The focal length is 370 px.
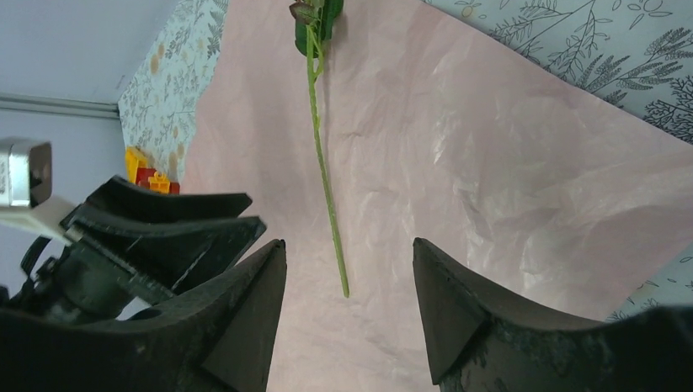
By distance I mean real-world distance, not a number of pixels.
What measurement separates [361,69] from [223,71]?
0.268 m

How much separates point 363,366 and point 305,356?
9.4 cm

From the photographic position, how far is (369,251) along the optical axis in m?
0.355

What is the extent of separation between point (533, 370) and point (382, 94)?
30.3 centimetres

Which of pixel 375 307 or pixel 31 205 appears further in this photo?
pixel 375 307

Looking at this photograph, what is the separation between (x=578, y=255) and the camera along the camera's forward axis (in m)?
0.232

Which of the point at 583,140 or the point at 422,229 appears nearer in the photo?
the point at 583,140

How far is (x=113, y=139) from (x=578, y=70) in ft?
3.367

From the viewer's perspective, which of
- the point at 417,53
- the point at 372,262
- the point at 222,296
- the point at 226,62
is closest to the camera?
the point at 222,296

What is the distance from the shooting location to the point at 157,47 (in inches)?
27.33

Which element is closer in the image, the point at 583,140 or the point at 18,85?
the point at 583,140

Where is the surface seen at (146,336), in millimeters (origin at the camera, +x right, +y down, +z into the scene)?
(-28, 19, 50)

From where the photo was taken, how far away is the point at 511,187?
0.253 meters

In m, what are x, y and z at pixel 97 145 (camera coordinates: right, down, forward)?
(-0.617, -0.124, 0.902)

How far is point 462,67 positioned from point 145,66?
710mm

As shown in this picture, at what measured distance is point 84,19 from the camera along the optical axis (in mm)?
638

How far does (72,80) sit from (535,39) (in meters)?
0.915

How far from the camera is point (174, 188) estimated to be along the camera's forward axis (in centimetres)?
65.1

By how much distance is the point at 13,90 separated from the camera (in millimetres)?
784

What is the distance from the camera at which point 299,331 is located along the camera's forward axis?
438 millimetres

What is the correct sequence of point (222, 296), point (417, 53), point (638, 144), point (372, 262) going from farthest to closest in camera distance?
point (372, 262)
point (417, 53)
point (638, 144)
point (222, 296)

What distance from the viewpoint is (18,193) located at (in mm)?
227

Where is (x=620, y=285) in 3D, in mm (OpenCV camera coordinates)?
(168, 55, 219)
